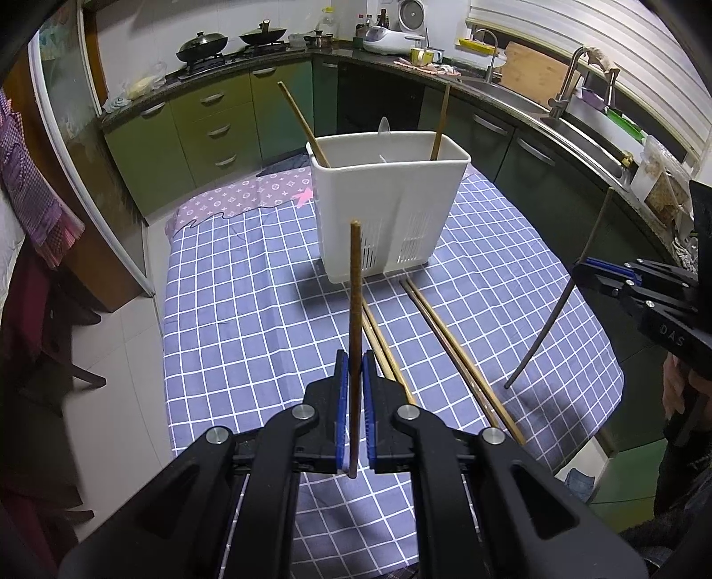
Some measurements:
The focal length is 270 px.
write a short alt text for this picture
a gripper holds up a thin brown stick over a table in a kitchen, with a second gripper at the right.

I'd like the distance from the camera to the spot at pixel (457, 232).
around 39.1 cm

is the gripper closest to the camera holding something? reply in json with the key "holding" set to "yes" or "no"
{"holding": "yes"}

In this photo, does the white slotted utensil holder @ (392, 201) lie less than 30 cm from the point the shot was taken from? Yes or no?
yes

Which one is less deep in the scene, the blue checked cloth @ (245, 312) or the purple patterned cloth @ (249, 196)?
the blue checked cloth

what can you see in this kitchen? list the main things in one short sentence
there are green cabinets, a stove with pans, a sink with taps, a table with a checked cloth, a white container, several thin sticks and two black grippers.

